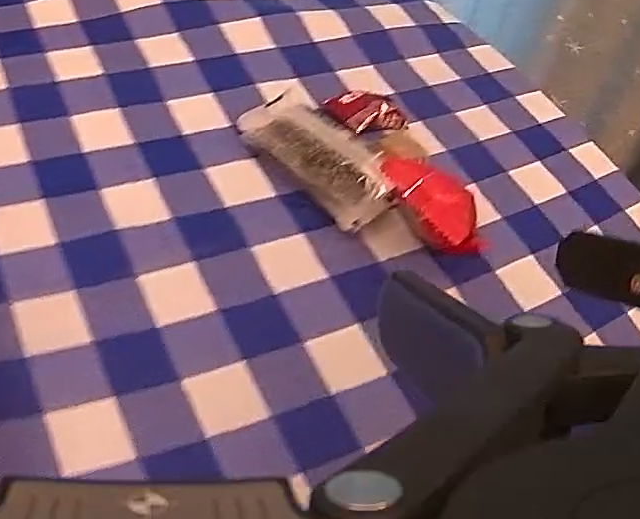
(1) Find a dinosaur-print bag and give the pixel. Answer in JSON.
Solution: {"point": null}
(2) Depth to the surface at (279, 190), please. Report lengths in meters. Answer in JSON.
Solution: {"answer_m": 0.375}
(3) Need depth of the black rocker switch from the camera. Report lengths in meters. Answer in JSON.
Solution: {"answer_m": null}
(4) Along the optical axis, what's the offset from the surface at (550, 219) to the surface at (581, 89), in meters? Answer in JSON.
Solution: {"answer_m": 0.858}
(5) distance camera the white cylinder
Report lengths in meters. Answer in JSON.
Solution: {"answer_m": null}
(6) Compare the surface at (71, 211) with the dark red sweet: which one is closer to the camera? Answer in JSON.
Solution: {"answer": "surface at (71, 211)"}
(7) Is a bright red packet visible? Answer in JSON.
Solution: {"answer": true}
